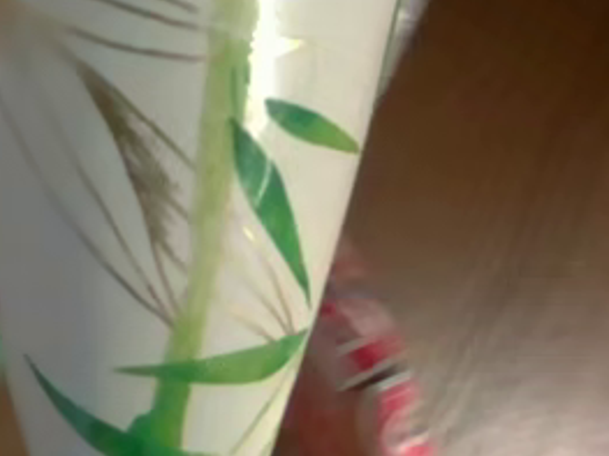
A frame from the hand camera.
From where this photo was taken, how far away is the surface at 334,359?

24.2 cm

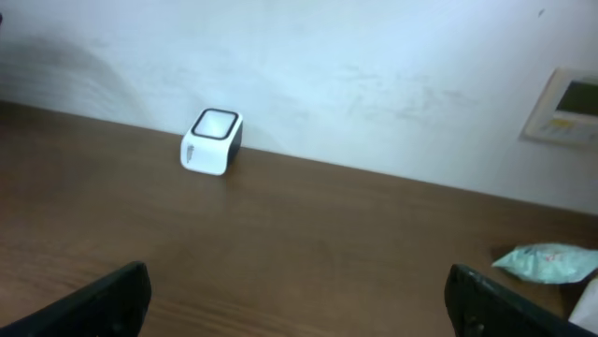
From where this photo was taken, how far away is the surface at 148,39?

61.8 cm

